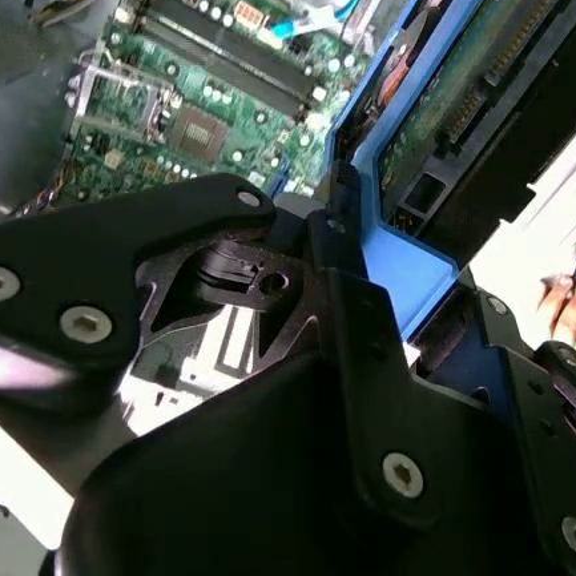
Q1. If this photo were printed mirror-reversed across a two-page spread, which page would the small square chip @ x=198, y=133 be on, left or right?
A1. Right.

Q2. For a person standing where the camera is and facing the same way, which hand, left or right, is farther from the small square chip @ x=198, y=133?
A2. Right.

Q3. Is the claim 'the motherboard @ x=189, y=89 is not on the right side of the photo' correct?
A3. Yes.

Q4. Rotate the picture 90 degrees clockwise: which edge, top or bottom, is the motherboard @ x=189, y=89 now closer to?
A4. Top.

